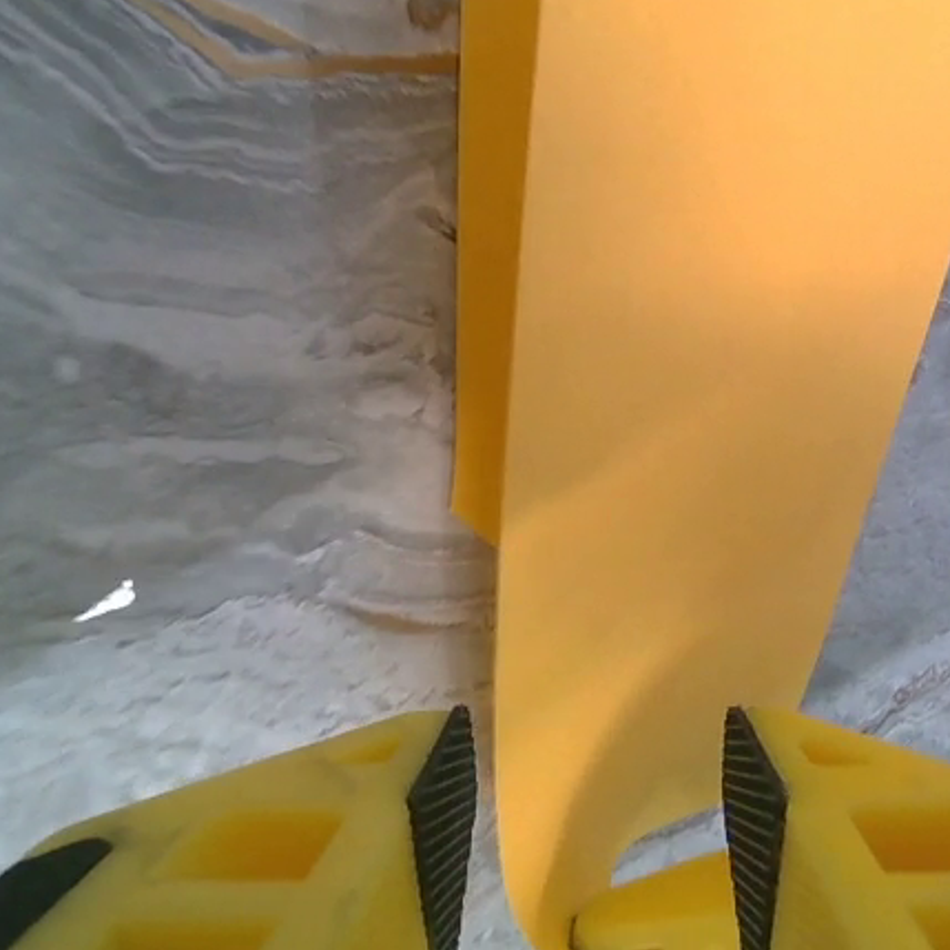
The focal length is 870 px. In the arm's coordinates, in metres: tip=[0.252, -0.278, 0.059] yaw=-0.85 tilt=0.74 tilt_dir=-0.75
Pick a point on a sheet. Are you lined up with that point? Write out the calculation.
Sheet: at (731, 337)
Spot straight below the gripper: (378, 581)
Error right in the picture ≈ 0.050 m
Error up in the picture ≈ 0.032 m
Picture right, in the arm's axes = (cos(yaw), sin(yaw)) = (cos(-0.85), sin(-0.85)) = (0.660, -0.751)
Picture up, in the arm's axes = (-sin(yaw), cos(yaw)) = (0.751, 0.660)
Move = error right × picture right + error up × picture up = 0.050 × (0.660, -0.751) + 0.032 × (0.751, 0.660) = (0.057, -0.016) m
New position = tip + move = (0.252, -0.278) + (0.057, -0.016) = (0.309, -0.294) m
Distance to move = √(0.057² + (-0.016)²) = 0.059 m
Lined up (within 0.02 m)? 0.059 ≥ 0.02, so no
